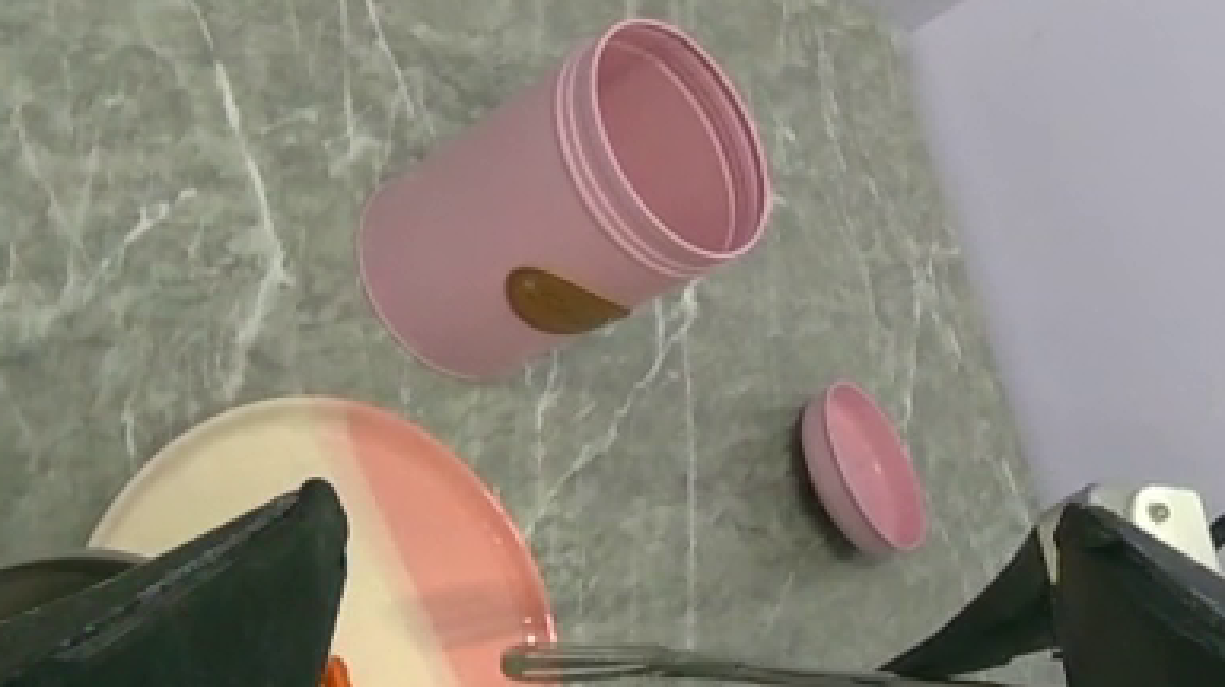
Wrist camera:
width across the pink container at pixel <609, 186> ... 3.9 inches
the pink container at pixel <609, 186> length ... 7.3 inches
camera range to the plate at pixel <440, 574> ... 20.7 inches
